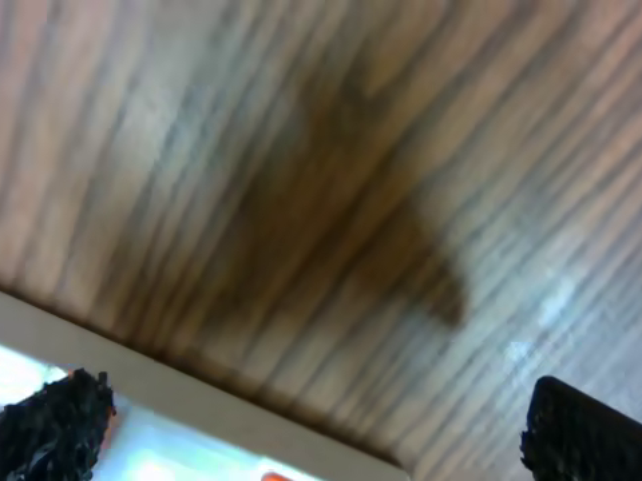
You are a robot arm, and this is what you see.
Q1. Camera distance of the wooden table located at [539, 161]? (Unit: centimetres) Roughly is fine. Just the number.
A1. 11

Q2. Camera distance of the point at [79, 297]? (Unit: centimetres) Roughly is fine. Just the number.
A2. 11

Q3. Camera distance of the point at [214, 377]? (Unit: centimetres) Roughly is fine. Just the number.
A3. 12

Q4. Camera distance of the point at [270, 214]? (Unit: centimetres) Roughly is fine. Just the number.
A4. 11

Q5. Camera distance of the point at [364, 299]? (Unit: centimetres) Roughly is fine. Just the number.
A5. 12

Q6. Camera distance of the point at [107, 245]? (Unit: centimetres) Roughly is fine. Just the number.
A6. 11

